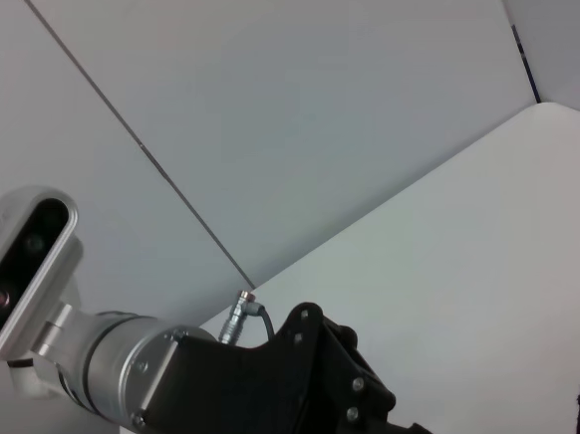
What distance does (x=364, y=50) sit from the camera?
2.164 feet

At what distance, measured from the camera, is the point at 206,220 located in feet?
2.278

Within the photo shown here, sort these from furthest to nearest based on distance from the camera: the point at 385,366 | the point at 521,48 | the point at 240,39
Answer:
1. the point at 521,48
2. the point at 240,39
3. the point at 385,366

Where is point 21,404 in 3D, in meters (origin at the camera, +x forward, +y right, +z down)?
(0.735, -0.325, 0.228)

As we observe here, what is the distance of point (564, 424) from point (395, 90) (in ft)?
1.328

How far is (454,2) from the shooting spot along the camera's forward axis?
2.180ft

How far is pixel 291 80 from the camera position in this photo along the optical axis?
0.651m

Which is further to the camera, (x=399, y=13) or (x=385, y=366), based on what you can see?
(x=399, y=13)

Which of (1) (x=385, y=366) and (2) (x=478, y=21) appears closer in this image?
(1) (x=385, y=366)

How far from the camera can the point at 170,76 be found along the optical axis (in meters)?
0.613

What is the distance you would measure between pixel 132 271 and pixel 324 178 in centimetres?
24.8

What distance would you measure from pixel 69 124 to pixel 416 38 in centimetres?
37.8

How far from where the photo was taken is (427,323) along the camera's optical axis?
0.544 metres

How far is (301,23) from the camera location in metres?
0.627

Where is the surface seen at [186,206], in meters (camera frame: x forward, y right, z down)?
(0.679, -0.116, -0.012)

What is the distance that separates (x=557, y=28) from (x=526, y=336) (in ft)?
1.135

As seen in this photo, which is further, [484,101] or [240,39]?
[484,101]

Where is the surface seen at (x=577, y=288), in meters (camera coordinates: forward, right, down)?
(0.494, 0.234, 0.058)

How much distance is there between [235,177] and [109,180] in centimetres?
13.6

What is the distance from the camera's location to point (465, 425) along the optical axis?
450mm

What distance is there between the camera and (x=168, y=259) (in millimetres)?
703

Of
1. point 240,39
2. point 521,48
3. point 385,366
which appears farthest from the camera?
point 521,48

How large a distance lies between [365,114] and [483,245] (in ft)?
0.682
